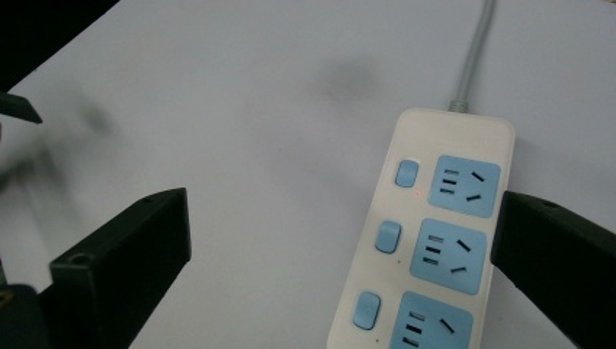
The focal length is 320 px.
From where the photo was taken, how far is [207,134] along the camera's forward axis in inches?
11.67

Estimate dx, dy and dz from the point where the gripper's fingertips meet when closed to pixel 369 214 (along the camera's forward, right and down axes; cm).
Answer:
(7.6, 2.9, 1.5)

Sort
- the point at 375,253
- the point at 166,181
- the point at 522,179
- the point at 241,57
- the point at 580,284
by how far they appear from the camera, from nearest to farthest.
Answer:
the point at 580,284, the point at 375,253, the point at 522,179, the point at 166,181, the point at 241,57

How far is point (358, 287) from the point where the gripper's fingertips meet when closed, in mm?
83

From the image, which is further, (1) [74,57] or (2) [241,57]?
(1) [74,57]

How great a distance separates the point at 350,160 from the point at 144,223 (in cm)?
18.3

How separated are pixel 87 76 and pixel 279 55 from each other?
27.5 cm

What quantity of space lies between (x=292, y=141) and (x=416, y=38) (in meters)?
0.138

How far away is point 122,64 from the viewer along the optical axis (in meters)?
0.392

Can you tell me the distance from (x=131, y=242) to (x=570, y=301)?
0.097 m

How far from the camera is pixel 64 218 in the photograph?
30.9 centimetres

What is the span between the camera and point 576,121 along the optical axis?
203mm

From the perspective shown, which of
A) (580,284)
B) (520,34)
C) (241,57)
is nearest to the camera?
(580,284)

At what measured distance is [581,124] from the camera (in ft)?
0.661

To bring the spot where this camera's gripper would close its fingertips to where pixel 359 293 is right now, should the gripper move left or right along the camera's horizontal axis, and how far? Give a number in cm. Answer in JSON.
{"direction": "right", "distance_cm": 2.0}

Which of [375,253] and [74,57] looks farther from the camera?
[74,57]

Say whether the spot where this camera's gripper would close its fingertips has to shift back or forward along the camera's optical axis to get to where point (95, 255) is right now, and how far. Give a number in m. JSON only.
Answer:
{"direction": "back", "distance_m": 0.053}

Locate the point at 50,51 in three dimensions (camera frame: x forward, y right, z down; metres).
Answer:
(0.468, -0.383, -0.185)

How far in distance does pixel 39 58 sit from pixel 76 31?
0.218ft

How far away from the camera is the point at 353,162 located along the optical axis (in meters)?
0.238

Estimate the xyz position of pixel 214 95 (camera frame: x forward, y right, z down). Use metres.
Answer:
(0.317, -0.093, -0.081)

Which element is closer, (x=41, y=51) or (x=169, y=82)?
(x=169, y=82)

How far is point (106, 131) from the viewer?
0.345 meters

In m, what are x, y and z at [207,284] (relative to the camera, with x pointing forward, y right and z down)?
(0.233, -0.074, 0.081)

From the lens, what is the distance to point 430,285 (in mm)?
162

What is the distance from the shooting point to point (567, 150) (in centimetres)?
19.8

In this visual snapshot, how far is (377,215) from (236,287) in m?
0.114
